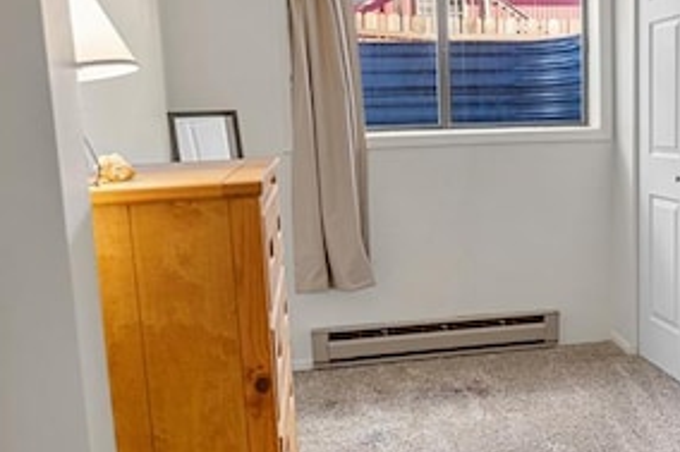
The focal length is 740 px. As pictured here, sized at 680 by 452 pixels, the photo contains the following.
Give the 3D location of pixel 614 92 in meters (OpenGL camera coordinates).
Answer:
(1.35, 0.66, -3.43)

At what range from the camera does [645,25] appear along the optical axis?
10.2ft

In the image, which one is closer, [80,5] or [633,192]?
[80,5]

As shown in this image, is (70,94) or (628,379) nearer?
(70,94)

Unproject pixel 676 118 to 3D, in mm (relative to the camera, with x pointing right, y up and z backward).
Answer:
(1417, 457, -2897)

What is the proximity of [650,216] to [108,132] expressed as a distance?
2250 millimetres

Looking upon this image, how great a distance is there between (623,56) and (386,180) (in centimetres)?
127

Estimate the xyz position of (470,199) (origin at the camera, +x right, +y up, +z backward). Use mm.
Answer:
(648, 129, -3552)

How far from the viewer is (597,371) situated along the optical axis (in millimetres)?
3231

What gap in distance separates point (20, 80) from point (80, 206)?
23cm

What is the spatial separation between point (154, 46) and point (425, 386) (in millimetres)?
1808

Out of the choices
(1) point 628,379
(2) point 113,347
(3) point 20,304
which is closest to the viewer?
(3) point 20,304

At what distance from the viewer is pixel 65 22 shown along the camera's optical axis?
1381mm

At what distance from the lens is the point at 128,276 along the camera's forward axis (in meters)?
1.57

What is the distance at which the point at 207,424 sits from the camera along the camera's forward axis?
161 cm

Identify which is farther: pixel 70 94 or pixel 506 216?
pixel 506 216

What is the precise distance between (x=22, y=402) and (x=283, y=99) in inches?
89.7

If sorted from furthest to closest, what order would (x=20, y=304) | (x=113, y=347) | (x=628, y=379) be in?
(x=628, y=379) → (x=113, y=347) → (x=20, y=304)

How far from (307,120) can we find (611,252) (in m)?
1.63

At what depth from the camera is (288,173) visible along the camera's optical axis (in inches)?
137

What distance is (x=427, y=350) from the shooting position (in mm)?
3626

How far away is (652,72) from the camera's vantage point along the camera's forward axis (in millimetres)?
3076

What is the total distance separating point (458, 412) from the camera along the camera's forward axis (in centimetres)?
295
